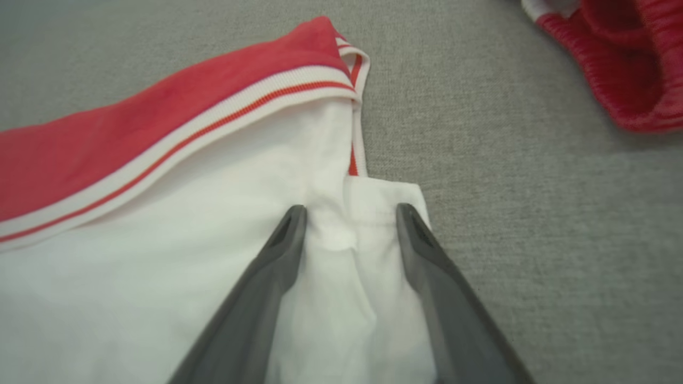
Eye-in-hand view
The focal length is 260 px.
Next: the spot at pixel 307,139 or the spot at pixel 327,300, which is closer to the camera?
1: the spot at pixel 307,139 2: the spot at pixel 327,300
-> 2
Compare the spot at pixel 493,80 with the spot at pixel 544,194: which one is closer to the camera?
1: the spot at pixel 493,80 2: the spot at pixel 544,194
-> 2
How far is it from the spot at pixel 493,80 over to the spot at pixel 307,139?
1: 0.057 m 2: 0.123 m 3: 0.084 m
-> 3
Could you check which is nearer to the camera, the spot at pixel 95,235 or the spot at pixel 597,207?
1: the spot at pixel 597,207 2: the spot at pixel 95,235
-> 1
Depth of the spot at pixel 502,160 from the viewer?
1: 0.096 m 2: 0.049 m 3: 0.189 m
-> 1
